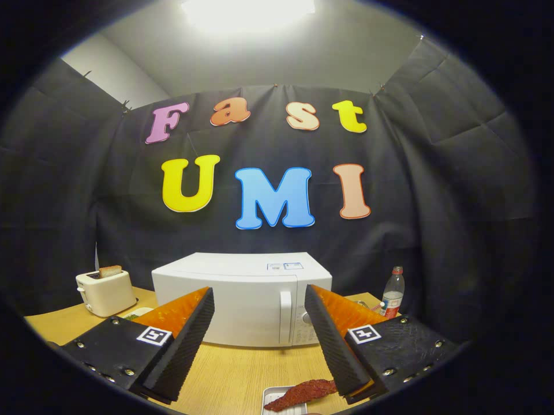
Operator: Is the distance from the camera to the bottle at (393, 293) smaller than the distance from the camera to the microwave at (238, 300)? Reply YES or NO.
Robot: NO
Operator: Compute the depth of pixel (219, 238) in camera coordinates. Answer in a sentence.
Robot: The depth of pixel (219, 238) is 77.8 centimeters.
Operator: Depth reading at pixel (367, 106)? Answer in a sentence.
Robot: From the lens, pixel (367, 106) is about 96.5 centimeters away.
Operator: If I'm looking through this camera, how far away is pixel (318, 139)? Answer in a sentence.
Robot: The picture puts pixel (318, 139) at a depth of 90.4 centimeters.
Operator: From this vantage point, how far off is pixel (156, 88)? Answer in a sentence.
Robot: The depth of pixel (156, 88) is 156.5 centimeters.
Operator: Which of these two is further from the camera: pixel (347, 303), pixel (234, 102)? Answer in a sentence.
Robot: Comparing pixel (347, 303) with pixel (234, 102), the object at greater depth is pixel (234, 102).
